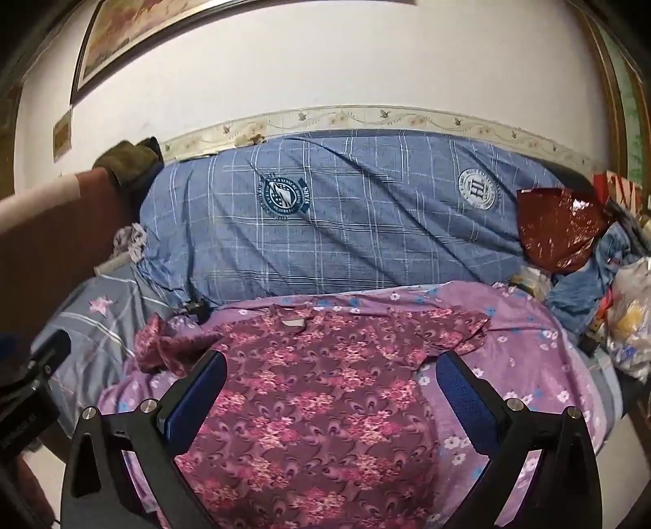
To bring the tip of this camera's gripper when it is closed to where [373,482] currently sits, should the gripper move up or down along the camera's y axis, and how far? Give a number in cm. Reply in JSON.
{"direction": "down", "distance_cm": 22.9}

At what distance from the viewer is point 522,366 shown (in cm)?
35.4

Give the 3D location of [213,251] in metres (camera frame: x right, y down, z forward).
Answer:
(-0.324, -0.075, 0.641)

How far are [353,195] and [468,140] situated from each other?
44.3 cm

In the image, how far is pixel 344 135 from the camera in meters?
0.672

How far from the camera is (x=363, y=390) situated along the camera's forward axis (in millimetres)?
379

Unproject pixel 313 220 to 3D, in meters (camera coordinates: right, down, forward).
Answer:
(-0.043, -0.145, 0.617)

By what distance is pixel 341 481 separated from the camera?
24.9cm

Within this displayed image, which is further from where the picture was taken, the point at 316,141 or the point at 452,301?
the point at 316,141

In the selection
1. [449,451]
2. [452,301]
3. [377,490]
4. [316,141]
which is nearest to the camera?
[377,490]

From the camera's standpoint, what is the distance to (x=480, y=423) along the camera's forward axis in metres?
0.067

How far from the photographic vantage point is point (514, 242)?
1.922 ft

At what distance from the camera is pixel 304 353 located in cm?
47.3

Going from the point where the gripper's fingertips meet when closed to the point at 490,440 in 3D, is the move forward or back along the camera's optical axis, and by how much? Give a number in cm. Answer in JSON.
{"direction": "back", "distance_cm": 7.1}

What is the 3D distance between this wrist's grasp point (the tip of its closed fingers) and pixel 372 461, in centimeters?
25.8

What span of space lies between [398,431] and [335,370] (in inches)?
6.35

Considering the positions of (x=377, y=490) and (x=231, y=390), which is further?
(x=231, y=390)

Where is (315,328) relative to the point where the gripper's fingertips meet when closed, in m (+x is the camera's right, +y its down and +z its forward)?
(-0.033, 0.073, 0.409)

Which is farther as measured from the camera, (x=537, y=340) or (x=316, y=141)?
(x=316, y=141)

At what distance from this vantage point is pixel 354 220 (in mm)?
613

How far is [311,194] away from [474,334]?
1.658 feet

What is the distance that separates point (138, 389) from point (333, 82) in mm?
1060

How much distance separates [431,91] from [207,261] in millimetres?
982

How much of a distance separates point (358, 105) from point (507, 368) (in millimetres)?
906

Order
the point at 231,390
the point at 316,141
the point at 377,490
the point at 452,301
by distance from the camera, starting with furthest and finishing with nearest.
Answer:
the point at 316,141 > the point at 452,301 > the point at 231,390 > the point at 377,490

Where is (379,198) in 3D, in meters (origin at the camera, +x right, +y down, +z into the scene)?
(0.123, -0.202, 0.602)

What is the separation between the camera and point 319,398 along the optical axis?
371mm
